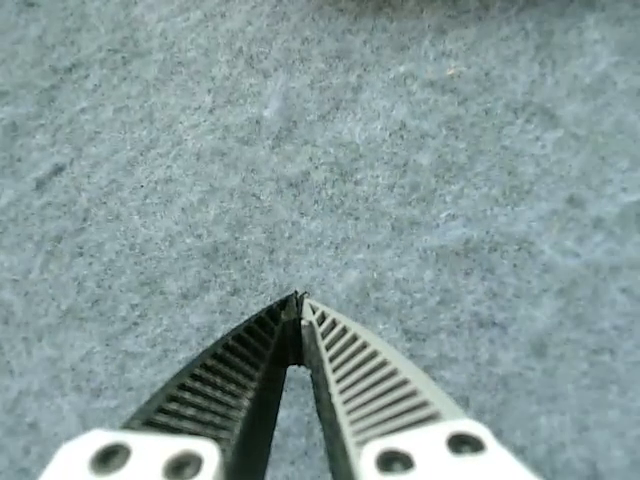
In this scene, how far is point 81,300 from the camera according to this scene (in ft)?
0.528

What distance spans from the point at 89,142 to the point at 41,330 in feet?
0.231

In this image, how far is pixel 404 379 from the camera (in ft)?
0.305

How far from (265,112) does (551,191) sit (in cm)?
9.3

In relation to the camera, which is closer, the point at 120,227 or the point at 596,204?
the point at 596,204

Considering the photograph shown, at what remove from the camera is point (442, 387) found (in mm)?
132

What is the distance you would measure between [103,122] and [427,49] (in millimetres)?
118

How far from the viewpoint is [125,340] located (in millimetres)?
156

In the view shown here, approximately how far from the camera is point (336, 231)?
144 mm

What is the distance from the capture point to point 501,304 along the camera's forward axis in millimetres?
131

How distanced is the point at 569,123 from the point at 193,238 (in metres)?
0.123

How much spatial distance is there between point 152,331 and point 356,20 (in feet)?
0.409

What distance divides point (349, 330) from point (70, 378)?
0.358ft

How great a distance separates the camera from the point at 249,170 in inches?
5.99

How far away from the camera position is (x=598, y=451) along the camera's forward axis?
0.122 m

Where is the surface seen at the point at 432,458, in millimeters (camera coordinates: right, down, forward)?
(18, 34, 71)

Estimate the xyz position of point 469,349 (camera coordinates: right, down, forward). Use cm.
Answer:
(4.4, 3.2, 13.2)

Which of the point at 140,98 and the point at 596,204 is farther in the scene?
the point at 140,98

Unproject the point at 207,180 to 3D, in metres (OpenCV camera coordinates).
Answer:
(-0.039, -0.020, 0.155)

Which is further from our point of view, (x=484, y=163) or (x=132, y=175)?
(x=132, y=175)

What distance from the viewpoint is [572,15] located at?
0.135m
